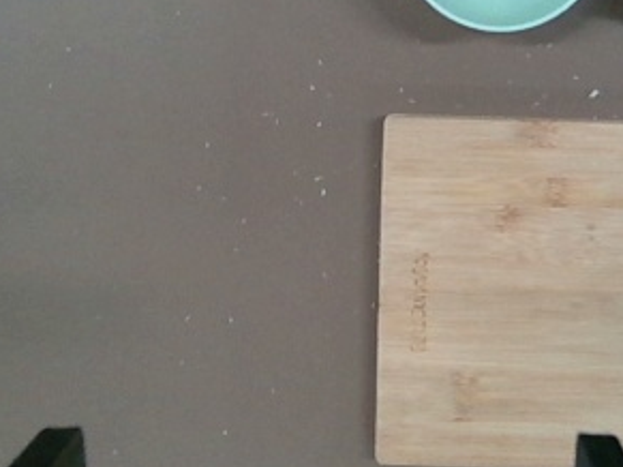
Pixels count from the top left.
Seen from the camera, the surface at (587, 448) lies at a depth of 141 mm.
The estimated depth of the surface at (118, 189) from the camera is 560 mm.
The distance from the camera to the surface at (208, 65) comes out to 530 mm.
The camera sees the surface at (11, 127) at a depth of 557 mm.
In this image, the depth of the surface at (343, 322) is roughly 567 mm.
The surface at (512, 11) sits 464 mm from the camera.
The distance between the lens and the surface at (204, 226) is 560 mm.
